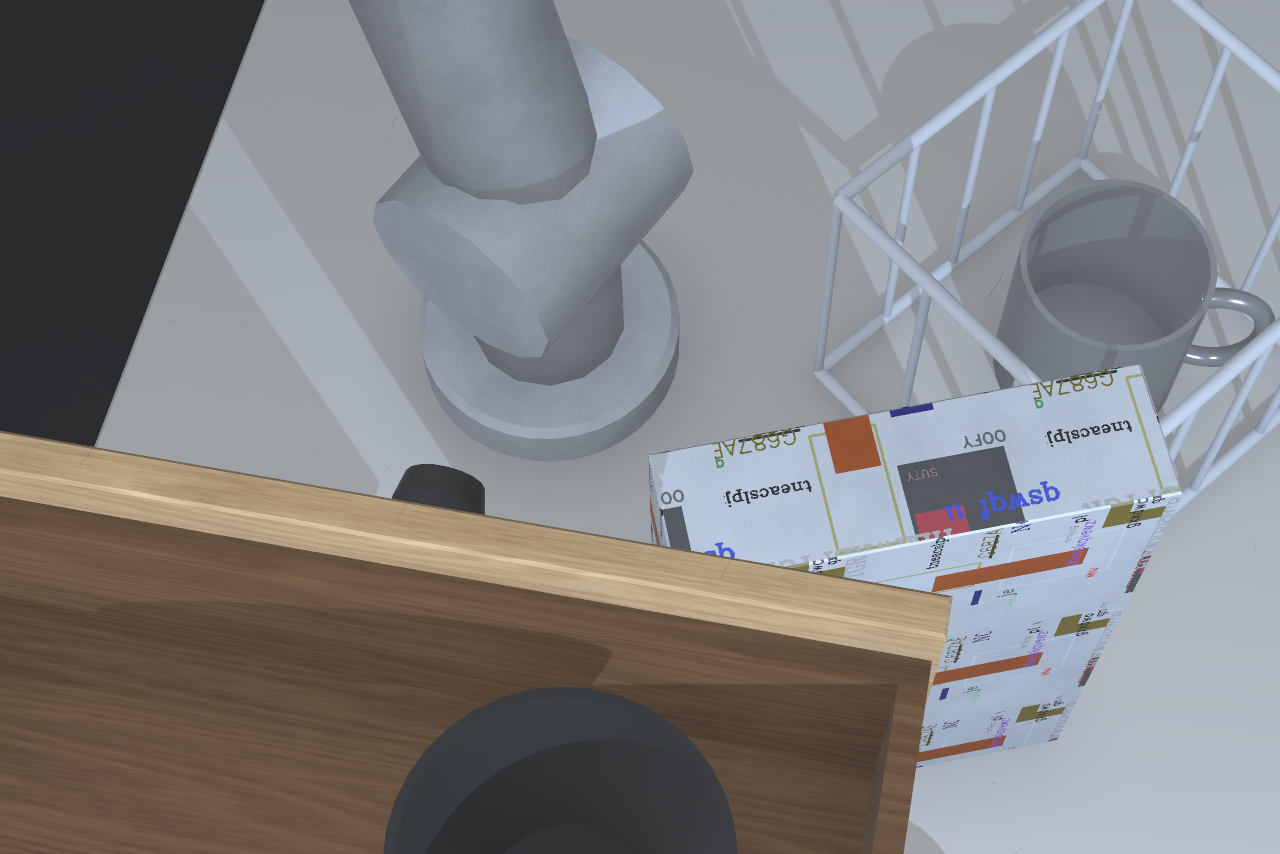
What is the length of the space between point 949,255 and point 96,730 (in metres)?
0.598

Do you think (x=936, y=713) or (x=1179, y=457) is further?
(x=1179, y=457)

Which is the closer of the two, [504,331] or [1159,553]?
[504,331]

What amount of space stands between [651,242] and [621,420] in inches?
4.71

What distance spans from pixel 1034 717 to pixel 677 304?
10.73 inches

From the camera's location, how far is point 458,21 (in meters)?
0.868

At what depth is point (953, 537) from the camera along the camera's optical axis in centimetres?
78.3

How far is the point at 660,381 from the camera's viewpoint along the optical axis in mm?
1108

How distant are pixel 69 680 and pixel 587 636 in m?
0.180

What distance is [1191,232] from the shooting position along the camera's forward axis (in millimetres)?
1062

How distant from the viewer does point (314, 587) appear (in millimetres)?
619

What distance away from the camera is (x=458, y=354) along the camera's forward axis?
111.0 centimetres

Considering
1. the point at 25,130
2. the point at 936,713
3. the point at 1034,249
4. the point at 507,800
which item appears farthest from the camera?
the point at 25,130

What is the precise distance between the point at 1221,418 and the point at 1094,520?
14.07 inches

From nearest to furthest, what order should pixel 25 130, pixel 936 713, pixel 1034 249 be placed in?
1. pixel 936 713
2. pixel 1034 249
3. pixel 25 130

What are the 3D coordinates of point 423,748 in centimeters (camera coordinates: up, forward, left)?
(-9.7, 67.9, 6.5)

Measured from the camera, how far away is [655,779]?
0.620 m

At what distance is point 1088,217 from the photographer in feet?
3.586

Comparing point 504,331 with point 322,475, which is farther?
point 322,475

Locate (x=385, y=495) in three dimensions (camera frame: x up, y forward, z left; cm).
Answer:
(-3.4, 111.7, 12.6)

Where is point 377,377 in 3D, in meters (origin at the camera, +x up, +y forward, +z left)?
(0.025, 1.144, 0.134)

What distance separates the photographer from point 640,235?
3.312 ft

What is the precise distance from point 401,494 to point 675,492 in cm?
16.4
